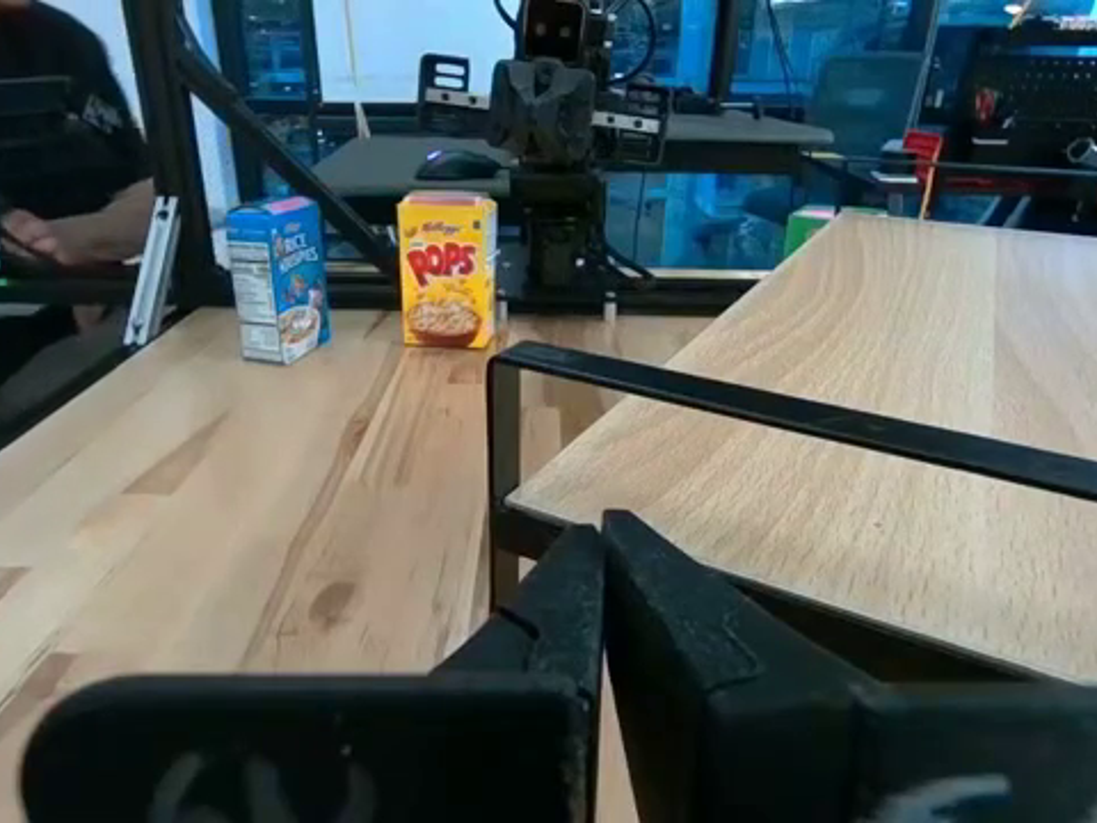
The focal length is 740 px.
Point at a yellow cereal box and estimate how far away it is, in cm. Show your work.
Position in the image: (444, 218)
Endpoints: (447, 193), (447, 346)
Size in pixels = 346 − 193 = 153 px
True size ≈ 12.8 cm
Distance from the camera = focal length × true size ÷ size in pixels = 740 × 12.8 ÷ 153 = 61.9 cm
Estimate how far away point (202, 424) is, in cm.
51.2
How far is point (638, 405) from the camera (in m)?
0.189
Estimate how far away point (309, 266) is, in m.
0.617
